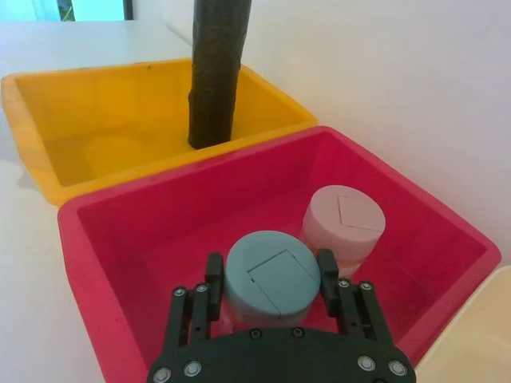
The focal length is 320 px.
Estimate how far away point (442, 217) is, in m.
0.229
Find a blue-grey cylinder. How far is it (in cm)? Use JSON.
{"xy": [272, 274], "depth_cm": 15.7}
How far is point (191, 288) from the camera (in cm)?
22.5
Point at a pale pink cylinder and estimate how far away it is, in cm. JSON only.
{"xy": [346, 219], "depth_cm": 18.8}
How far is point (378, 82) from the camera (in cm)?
30.7
